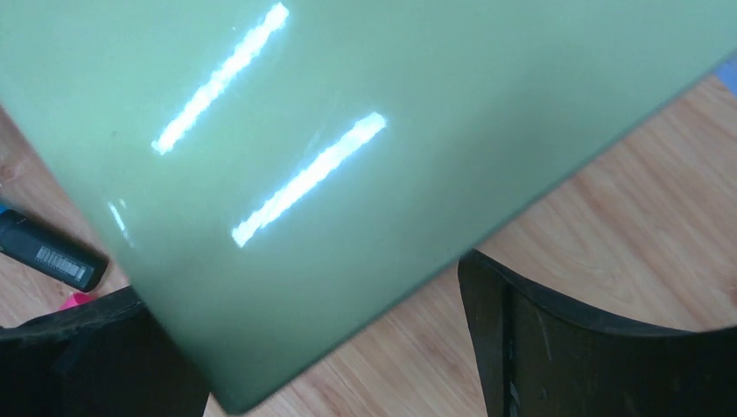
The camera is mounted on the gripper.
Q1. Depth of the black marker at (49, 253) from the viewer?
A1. It's roughly 24.1 centimetres from the lens.

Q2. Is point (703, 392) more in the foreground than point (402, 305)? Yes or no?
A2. yes

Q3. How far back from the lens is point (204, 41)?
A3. I'd estimate 7.3 centimetres.

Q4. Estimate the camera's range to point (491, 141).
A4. I'd estimate 7.7 centimetres.

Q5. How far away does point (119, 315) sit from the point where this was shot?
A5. About 7.8 centimetres.

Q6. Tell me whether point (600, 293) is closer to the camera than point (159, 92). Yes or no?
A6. no

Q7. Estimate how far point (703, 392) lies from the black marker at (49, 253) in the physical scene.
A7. approx 31.7 centimetres

